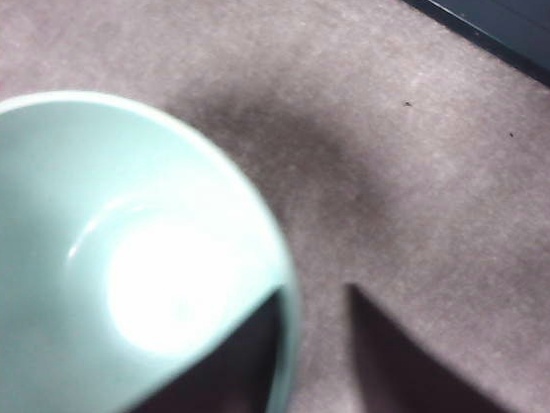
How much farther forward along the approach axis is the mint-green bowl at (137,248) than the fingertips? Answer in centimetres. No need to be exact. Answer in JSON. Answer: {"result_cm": 4}
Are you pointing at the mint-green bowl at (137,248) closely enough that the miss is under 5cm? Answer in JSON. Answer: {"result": false}
